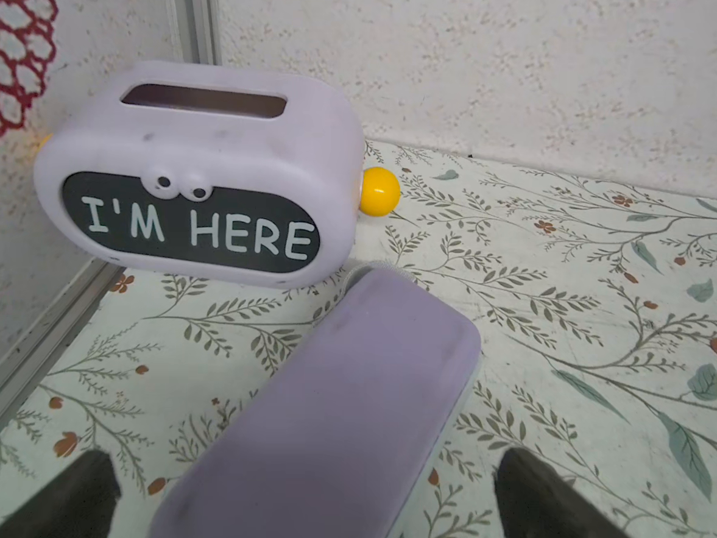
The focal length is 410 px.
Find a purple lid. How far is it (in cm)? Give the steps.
Position in the image: (268, 529)
Endpoints: (244, 411), (398, 513)
Span in pixels = √((398 − 244)² + (513 − 411)²) = 185 px
Real span ≈ 6.9 cm
Distance = focal length × real span / span in pixels = 410 × 6.9 / 185 = 15.3 cm
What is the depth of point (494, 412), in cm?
21.6
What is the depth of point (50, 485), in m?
0.08
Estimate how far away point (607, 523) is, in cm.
6.8
